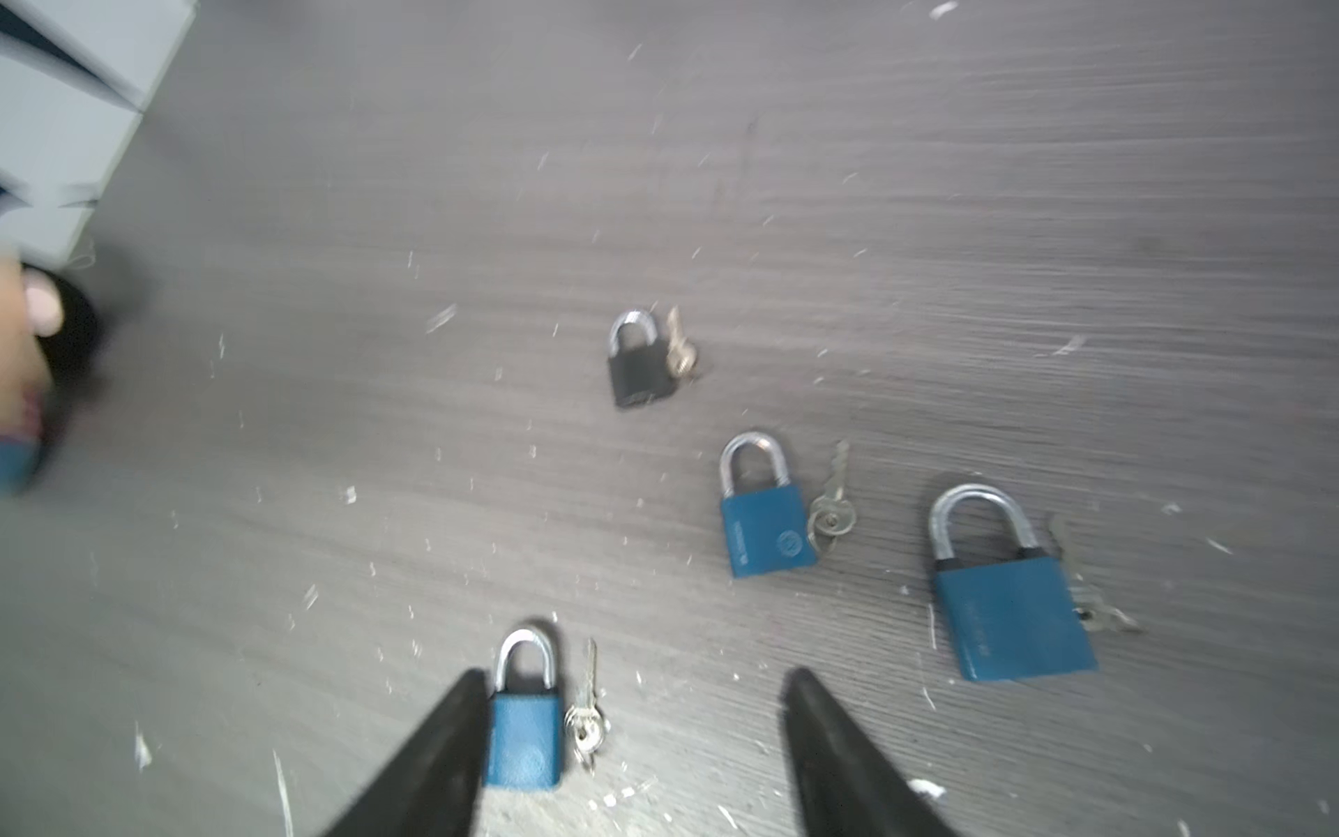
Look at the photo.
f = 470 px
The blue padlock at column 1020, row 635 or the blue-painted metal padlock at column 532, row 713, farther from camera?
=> the blue-painted metal padlock
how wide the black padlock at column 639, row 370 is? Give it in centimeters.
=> 3.2 centimeters
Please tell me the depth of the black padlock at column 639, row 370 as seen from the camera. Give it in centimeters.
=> 25.3 centimeters
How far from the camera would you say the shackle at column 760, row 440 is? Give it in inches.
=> 9.1 inches
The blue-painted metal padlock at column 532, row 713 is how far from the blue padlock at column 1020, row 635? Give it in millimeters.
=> 203 millimeters
